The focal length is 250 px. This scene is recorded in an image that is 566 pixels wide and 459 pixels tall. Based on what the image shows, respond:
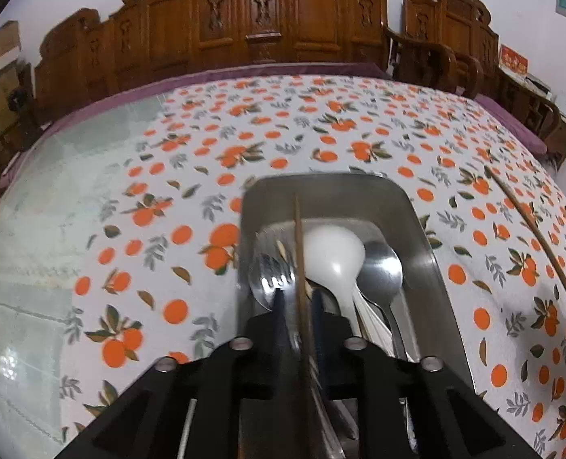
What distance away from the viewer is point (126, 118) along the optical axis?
1.386 ft

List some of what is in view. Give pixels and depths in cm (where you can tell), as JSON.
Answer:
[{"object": "steel tray", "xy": [424, 238], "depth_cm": 14.5}, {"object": "brown chopstick", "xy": [300, 258], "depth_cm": 17.3}, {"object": "white ladle", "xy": [331, 254], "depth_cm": 17.2}, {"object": "glass-topped table", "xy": [36, 222]}, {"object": "fork", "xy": [269, 279], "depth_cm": 17.0}, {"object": "steel spoon", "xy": [380, 271], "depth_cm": 17.1}]

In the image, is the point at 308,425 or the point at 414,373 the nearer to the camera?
the point at 414,373

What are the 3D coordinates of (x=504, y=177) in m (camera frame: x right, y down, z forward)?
(0.360, -0.090, 0.279)

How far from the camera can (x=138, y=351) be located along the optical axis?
5.96 inches

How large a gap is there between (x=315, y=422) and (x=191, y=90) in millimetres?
605

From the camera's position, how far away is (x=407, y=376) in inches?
2.44

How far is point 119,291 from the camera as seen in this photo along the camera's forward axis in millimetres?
183

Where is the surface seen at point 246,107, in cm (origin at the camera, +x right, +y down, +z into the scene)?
(-6.5, -20.8, 38.6)

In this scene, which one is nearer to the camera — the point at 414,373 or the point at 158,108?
the point at 414,373

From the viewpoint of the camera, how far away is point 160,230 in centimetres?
22.3

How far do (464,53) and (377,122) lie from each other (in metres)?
1.292

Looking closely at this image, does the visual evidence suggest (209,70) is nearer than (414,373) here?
No

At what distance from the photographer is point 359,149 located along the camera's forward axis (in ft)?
0.977

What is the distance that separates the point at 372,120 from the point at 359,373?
15.02 inches

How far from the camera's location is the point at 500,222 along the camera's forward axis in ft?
0.722

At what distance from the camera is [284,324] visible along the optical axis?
94 mm

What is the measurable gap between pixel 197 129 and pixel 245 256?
27.7cm
